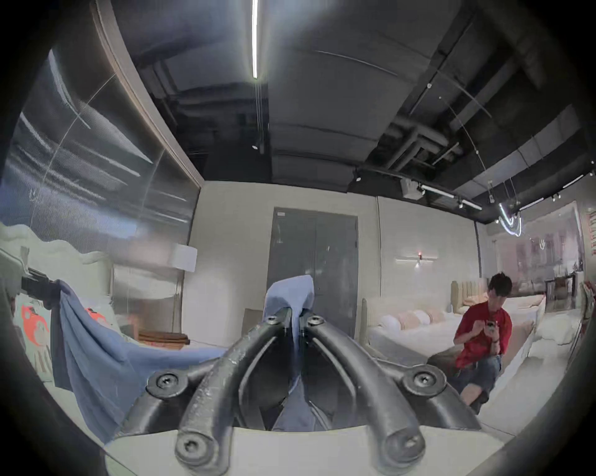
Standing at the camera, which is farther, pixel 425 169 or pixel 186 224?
pixel 425 169

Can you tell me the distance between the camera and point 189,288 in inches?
91.52

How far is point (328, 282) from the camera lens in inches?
104.91

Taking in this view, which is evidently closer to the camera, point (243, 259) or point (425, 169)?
point (243, 259)

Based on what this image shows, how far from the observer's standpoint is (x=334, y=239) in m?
2.839

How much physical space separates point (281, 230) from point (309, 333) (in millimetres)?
2716

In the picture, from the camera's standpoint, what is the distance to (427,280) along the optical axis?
2.791 metres

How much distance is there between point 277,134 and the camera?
73.10 inches

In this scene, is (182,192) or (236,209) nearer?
(182,192)

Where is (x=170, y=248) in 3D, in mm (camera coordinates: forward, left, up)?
(2046, 1777, -139)

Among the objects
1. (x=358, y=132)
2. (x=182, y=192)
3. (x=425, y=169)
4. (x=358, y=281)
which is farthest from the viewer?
(x=425, y=169)

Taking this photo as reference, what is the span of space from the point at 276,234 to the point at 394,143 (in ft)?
8.750

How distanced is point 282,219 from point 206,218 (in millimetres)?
1287

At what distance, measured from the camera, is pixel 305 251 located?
2.740 meters

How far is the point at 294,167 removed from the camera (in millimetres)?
2501

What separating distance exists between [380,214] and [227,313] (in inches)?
120.65

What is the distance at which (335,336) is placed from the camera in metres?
0.071

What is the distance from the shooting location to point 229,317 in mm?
2310

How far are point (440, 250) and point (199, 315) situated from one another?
15.458 ft

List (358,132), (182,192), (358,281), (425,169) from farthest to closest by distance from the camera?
(425,169)
(358,281)
(182,192)
(358,132)

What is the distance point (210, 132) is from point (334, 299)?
3.722m

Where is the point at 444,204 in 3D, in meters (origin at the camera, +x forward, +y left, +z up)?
(3.212, -3.505, 0.806)

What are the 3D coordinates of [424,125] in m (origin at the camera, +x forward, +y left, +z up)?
(2.055, -2.135, 1.914)
